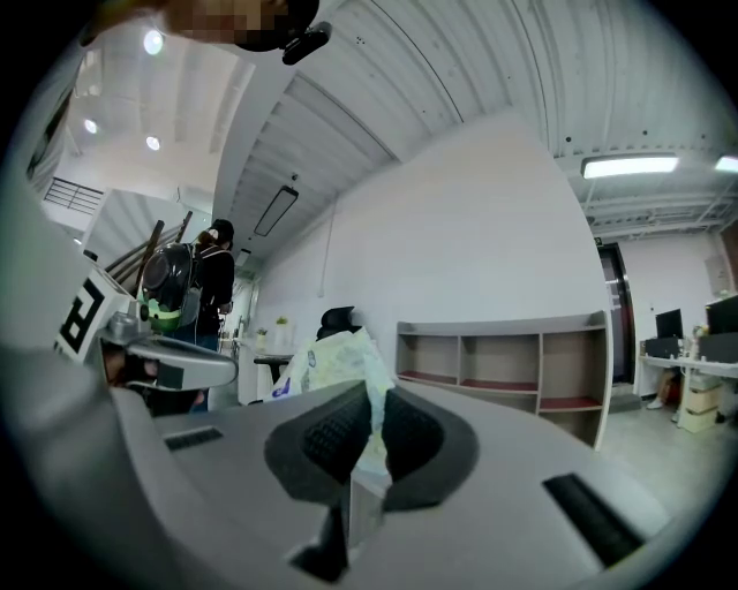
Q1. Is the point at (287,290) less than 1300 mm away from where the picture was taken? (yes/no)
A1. No.

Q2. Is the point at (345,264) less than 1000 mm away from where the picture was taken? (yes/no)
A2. No.

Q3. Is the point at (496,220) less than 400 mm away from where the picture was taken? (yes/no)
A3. No.

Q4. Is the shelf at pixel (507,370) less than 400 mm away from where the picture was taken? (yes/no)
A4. No.

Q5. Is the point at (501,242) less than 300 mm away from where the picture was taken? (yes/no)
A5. No.

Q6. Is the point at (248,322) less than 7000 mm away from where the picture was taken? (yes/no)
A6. Yes.

